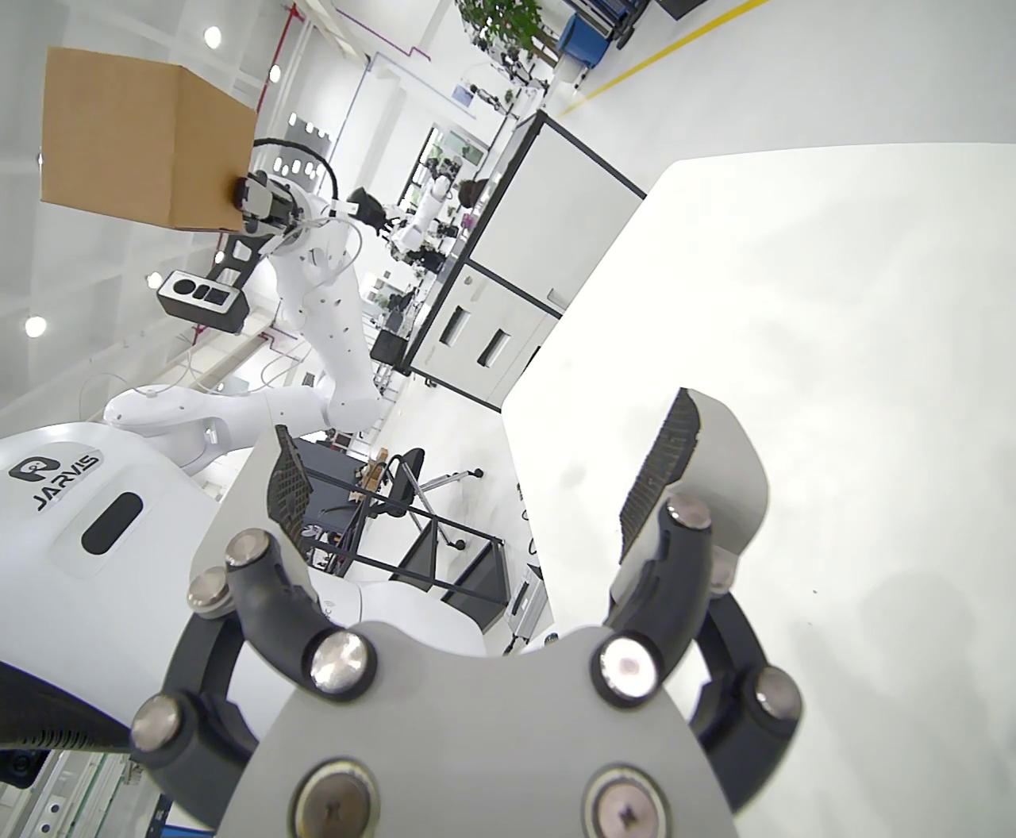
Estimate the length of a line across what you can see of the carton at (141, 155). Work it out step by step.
Actual size ≈ 8.2 cm
Edge pixels: (131, 221), (156, 61)
Apparent size = sqrt((156 - 131)^2 + (221 - 61)^2) = 162 px
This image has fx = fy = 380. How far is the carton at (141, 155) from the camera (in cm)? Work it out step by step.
Depth = focal length * actual size / apparent size = 380 * 8.2 / 162 = 19.2 cm
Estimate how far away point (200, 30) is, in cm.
425.2
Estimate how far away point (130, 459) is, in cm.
37.2
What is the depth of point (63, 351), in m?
4.45
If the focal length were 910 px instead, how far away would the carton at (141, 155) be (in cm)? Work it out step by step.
Depth = focal length * actual size / apparent size = 910 * 8.2 / 162 = 46.1 cm
